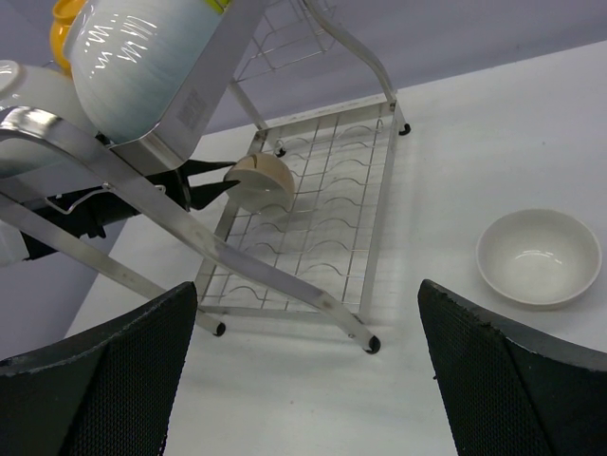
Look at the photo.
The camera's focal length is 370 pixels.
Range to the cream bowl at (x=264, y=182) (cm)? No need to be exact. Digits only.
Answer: 56
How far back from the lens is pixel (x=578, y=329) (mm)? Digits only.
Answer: 386
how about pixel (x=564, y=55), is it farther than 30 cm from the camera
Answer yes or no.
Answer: yes
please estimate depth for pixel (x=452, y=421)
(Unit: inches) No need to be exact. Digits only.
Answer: 4
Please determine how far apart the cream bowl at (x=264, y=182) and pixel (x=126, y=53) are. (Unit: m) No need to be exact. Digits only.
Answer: 0.35
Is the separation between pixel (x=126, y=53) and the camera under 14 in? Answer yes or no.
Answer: yes
